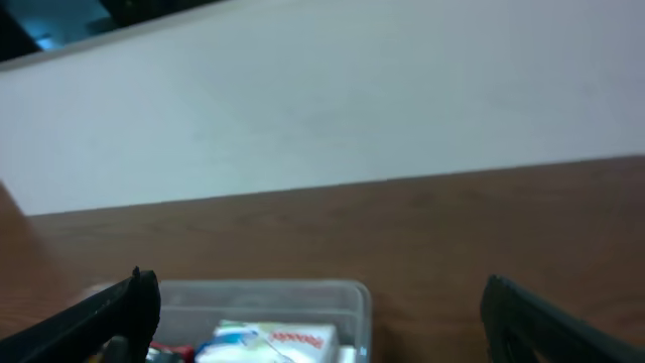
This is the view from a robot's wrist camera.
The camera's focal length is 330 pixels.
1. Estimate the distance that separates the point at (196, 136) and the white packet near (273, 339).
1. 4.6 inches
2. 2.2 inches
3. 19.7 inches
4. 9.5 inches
3
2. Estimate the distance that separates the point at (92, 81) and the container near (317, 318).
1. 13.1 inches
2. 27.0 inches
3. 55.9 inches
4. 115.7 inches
2
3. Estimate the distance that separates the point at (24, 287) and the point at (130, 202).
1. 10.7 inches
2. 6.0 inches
1
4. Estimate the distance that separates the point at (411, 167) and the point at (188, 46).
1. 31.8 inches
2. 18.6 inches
2
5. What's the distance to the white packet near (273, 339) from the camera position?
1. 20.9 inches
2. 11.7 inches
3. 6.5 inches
2
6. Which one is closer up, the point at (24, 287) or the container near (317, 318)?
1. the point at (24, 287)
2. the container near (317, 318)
2
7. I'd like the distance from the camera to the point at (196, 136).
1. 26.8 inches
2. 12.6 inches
1
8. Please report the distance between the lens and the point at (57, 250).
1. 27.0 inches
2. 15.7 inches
1
